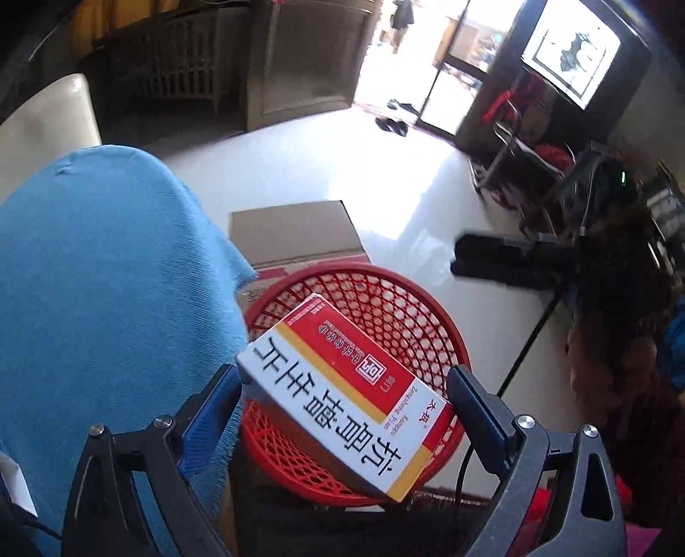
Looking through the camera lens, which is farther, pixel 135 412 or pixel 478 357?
pixel 478 357

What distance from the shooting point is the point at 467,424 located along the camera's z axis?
8.3 cm

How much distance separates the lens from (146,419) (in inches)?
4.83

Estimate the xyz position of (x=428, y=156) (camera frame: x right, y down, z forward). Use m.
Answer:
(0.620, -0.983, 1.621)

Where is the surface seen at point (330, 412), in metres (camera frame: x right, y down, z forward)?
(-0.004, 0.040, 0.083)

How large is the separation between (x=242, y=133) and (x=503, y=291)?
5.692 feet

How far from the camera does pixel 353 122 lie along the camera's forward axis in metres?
1.63

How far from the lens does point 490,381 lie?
0.90m

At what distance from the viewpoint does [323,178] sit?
1.23 m

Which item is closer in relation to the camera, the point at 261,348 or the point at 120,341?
the point at 261,348

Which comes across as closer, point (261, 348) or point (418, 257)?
point (261, 348)

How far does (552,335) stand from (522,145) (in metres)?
1.21

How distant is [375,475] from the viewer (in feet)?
0.24

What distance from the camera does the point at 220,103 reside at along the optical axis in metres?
1.29

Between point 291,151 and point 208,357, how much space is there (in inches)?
55.84

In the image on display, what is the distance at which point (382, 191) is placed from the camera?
127.7 centimetres

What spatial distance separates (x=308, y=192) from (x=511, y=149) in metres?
1.37
